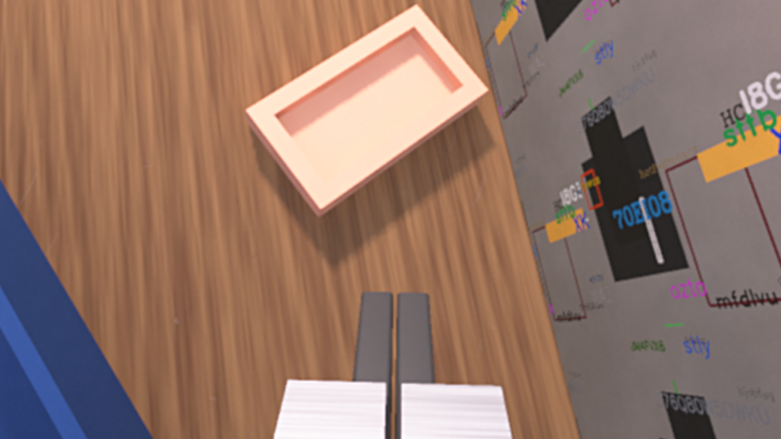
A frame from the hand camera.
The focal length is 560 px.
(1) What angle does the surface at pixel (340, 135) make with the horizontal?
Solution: about 0°
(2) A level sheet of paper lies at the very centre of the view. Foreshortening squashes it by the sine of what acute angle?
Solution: about 74°
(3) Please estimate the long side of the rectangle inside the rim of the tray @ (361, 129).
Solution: about 7.9 cm
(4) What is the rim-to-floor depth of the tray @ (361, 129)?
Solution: about 0.8 cm
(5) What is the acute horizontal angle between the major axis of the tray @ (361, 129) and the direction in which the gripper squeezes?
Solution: about 40°
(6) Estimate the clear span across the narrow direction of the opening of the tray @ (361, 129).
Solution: about 3.7 cm
